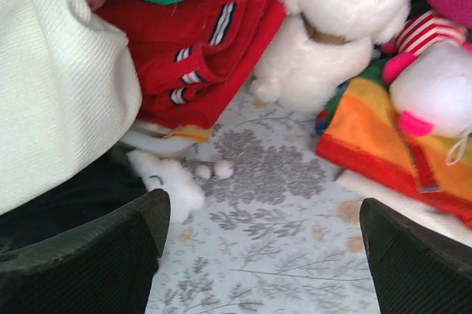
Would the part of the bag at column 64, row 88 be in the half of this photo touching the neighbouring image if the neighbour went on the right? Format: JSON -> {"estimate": "no"}
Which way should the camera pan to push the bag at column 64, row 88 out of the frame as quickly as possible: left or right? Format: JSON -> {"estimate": "right"}
